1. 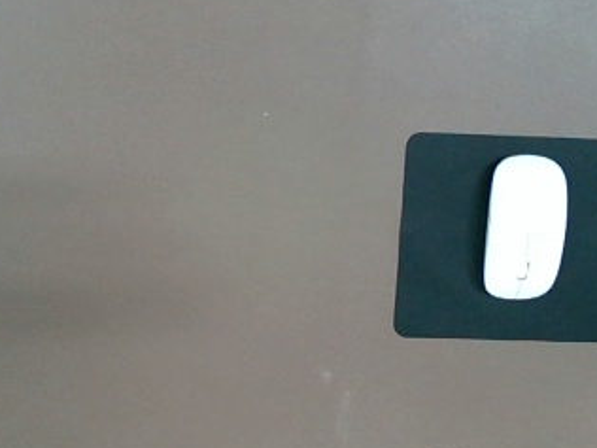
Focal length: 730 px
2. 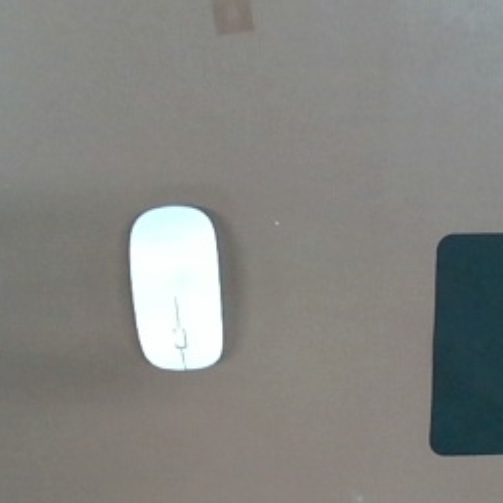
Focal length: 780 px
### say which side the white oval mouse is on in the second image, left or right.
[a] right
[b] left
b

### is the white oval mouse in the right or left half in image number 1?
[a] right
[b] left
a

